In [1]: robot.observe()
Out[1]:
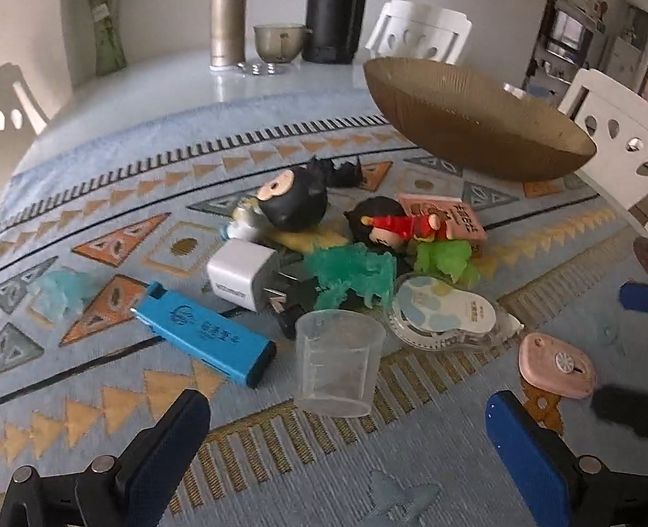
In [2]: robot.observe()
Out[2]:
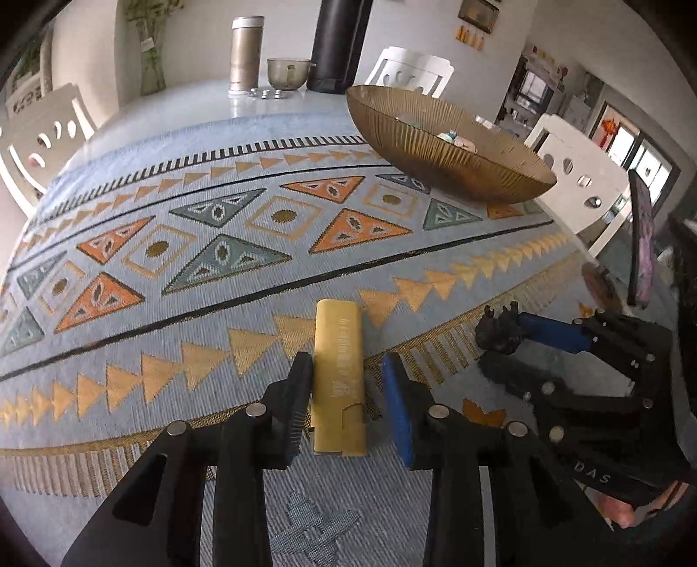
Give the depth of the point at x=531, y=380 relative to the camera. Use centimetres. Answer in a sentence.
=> The depth of the point at x=531, y=380 is 10.5 cm.
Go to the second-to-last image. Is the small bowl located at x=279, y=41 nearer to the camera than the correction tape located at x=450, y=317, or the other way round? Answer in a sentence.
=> Of the two, the correction tape located at x=450, y=317 and the small bowl located at x=279, y=41, the one nearest the camera is the correction tape.
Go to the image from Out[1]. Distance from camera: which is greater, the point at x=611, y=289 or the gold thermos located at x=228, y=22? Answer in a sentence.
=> From the camera's viewpoint, the farther of the point at x=611, y=289 and the gold thermos located at x=228, y=22 is the gold thermos located at x=228, y=22.
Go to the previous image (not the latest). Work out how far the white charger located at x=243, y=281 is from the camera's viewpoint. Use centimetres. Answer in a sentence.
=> Along the camera's viewing axis, the white charger located at x=243, y=281 is 15.9 cm out.
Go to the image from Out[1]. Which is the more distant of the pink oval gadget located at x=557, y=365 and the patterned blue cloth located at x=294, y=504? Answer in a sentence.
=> Comparing how far the pink oval gadget located at x=557, y=365 and the patterned blue cloth located at x=294, y=504 are from the camera, the farther is the pink oval gadget.
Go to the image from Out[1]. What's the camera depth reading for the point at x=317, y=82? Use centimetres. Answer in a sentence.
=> The point at x=317, y=82 sits 47.8 cm from the camera.
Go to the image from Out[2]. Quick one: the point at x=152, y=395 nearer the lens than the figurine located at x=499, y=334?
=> Yes
